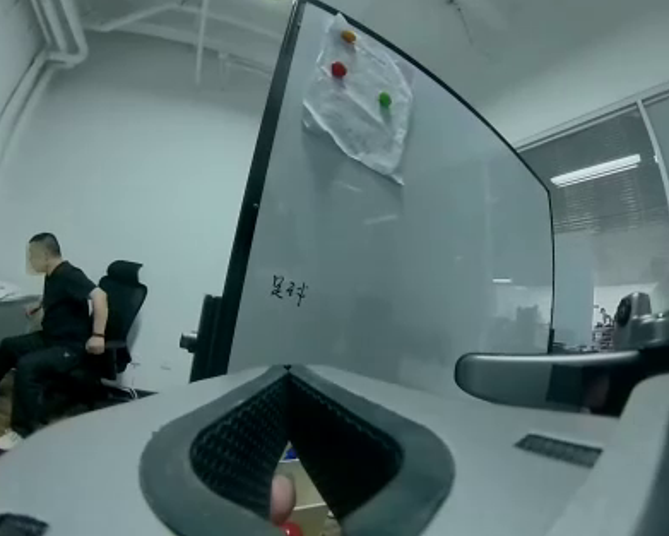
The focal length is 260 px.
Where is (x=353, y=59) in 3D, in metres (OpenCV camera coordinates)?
(0.048, -0.376, 0.386)

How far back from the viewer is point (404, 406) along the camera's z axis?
7.5 cm

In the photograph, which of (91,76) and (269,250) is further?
(91,76)

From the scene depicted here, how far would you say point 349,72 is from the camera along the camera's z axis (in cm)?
37.9

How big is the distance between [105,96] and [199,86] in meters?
0.88

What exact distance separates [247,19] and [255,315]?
2.68 metres

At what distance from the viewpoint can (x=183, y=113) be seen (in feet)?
5.92

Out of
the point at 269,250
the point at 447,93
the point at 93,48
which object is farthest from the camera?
the point at 93,48

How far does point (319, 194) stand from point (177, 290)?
6.471ft

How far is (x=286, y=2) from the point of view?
1.53m

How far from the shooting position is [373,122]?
39.9 cm

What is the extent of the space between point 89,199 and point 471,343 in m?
2.47

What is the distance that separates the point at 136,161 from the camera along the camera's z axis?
1619 millimetres

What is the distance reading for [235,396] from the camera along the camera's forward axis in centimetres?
8.0

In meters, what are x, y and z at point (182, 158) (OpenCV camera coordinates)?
(-1.278, -0.927, 1.825)

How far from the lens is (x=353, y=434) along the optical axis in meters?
0.08

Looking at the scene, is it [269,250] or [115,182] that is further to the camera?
[115,182]
